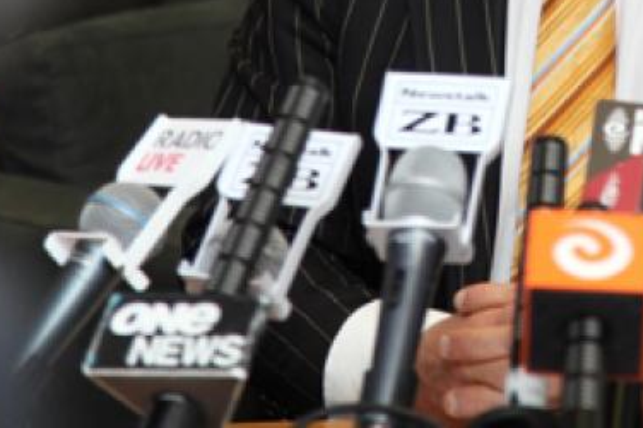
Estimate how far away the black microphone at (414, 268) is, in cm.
161.0
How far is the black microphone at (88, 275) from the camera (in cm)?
164.0
